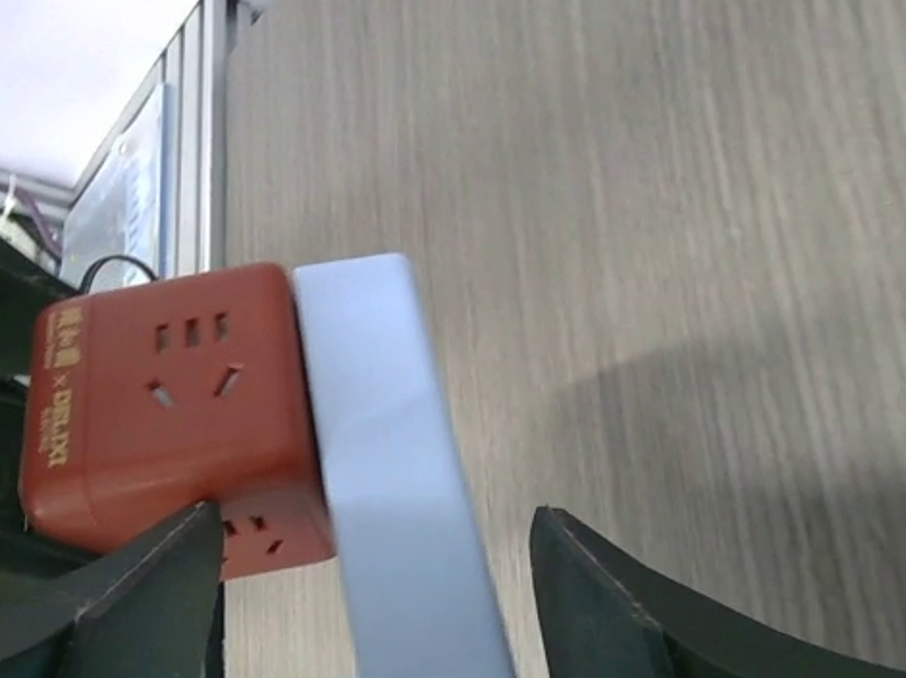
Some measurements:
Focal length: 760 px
Q1. Hit the cube at (162, 420) sideways toward the nearest side edge of the frame. Which way is that, right or left?
1: right 2: left
A1. 2

Q2. Mirror this picture across its vertical midline: is the cube at (162, 420) now right or left of centre?
1: left 2: right
A2. 2

